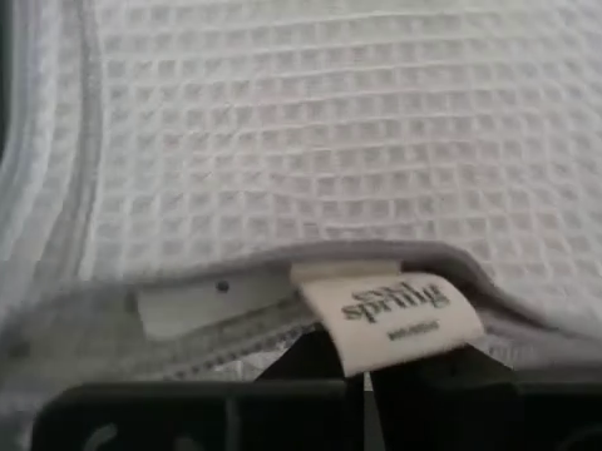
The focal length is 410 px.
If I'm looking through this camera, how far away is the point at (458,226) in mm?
About 123 mm.
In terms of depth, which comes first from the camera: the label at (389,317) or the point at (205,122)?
The label at (389,317).
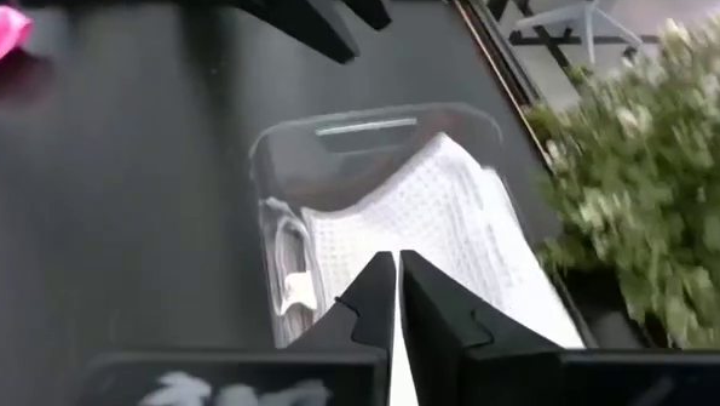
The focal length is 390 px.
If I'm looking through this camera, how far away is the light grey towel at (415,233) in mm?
About 270 mm.
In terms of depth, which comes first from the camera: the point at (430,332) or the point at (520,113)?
The point at (430,332).
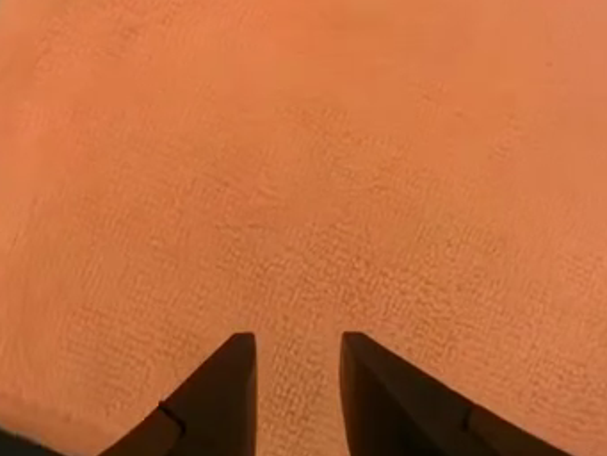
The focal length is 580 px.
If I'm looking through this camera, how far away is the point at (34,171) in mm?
About 129 mm.
